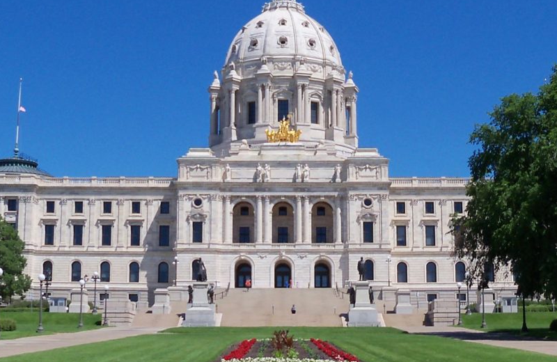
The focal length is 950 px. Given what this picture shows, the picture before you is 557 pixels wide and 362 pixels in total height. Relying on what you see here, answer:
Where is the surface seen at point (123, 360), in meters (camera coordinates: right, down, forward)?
(-4.82, 5.59, 29.63)

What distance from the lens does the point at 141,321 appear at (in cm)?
7660

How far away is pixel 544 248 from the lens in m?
48.6

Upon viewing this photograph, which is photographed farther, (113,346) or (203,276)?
(203,276)

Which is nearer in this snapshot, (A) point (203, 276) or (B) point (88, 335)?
(B) point (88, 335)

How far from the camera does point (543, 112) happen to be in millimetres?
53228

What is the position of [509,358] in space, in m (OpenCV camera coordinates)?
(7.53, 5.78, 31.23)

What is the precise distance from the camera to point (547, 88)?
53.1 meters

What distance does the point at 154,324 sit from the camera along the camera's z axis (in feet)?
248

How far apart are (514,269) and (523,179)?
5897 mm

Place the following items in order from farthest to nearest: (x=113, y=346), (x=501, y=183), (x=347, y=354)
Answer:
1. (x=501, y=183)
2. (x=113, y=346)
3. (x=347, y=354)

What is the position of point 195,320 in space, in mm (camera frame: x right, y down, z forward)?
(-6363, 10752, 73434)

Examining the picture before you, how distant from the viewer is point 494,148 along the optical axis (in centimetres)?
5377

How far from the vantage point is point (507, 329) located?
6224 centimetres

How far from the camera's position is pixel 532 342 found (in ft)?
146

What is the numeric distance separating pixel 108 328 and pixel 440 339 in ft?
93.5

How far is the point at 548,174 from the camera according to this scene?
162 feet

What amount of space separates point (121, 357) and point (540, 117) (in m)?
30.0

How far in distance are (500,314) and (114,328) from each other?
30697 millimetres

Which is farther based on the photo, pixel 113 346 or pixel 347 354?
pixel 113 346

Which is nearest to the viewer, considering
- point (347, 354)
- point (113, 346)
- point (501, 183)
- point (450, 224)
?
point (347, 354)

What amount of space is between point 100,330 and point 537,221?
3072 centimetres

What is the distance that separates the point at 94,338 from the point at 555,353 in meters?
24.1
